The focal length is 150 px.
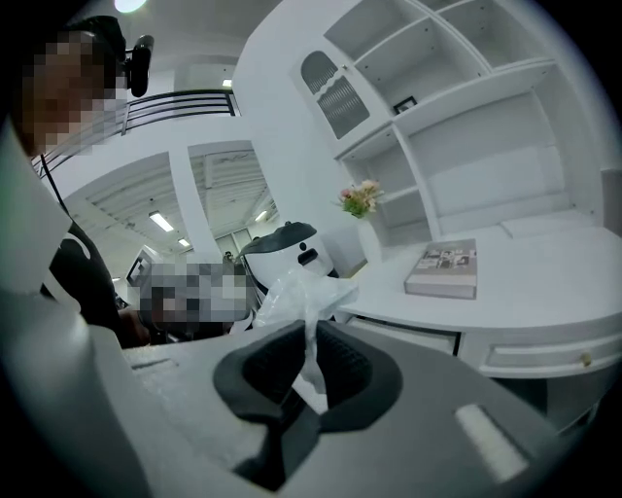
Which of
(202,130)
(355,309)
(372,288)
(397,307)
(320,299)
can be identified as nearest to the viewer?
(320,299)

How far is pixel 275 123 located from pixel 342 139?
1.127 metres

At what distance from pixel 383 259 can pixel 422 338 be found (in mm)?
377

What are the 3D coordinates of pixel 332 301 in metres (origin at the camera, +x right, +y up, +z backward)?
(0.016, -0.041, -0.110)

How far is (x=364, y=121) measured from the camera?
1.513 ft

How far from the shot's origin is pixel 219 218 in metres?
4.029

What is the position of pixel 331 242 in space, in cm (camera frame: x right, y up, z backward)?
(17.7, 5.0, -127.8)

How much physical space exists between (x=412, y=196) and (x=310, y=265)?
0.738 meters

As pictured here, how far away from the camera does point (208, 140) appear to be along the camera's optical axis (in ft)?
4.215

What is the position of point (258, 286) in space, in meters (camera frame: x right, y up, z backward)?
(-0.362, -0.257, -0.938)

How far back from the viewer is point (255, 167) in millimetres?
2699

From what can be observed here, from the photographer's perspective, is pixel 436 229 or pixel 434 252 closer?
pixel 434 252

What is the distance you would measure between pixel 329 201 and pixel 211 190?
285.9 cm

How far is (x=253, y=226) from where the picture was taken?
455.1 centimetres

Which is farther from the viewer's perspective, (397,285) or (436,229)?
(436,229)

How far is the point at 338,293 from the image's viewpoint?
0.114 metres

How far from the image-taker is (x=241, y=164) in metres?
2.394

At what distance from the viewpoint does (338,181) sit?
39.09 inches

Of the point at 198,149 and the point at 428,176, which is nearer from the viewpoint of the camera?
the point at 428,176

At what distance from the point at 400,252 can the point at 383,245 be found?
0.163 m

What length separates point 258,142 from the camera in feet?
5.042

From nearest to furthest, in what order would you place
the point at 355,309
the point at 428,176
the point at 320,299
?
the point at 320,299 < the point at 355,309 < the point at 428,176

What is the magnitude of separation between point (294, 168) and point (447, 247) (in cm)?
130.6
